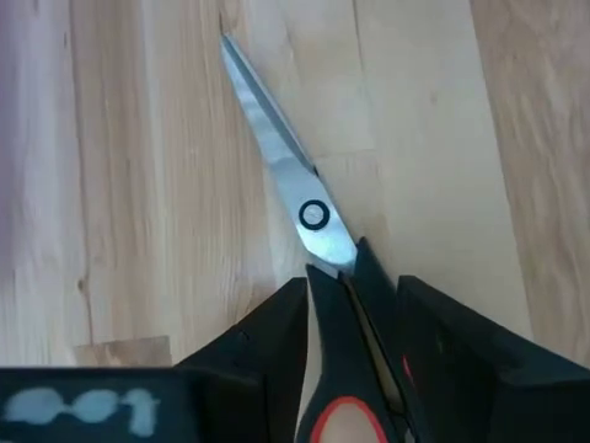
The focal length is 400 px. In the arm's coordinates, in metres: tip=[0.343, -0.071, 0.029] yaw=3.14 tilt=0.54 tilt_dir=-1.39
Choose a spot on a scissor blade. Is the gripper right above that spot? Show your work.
Scissor blade: pixel (326, 239)
Where the gripper would land: (359, 295)
Error right in the picture ≈ -0.011 m
Error up in the picture ≈ 0.020 m
Picture right, in the arm's axes = (cos(yaw), sin(yaw)) = (cos(3.14), sin(3.14)) = (-1.000, 0.002)
Picture up, in the arm's axes = (-sin(yaw), cos(yaw)) = (-0.002, -1.000)
Move = error right × picture right + error up × picture up = -0.011 × (-1.000, 0.002) + 0.020 × (-0.002, -1.000) = (0.011, -0.020) m
Goal = tip + move = (0.343, -0.071) + (0.011, -0.020) = (0.354, -0.091) m
Distance to move = √(0.011² + (-0.020)²) = 0.023 m
Lined up (within 0.02 m)? 0.023 ≥ 0.02, so no
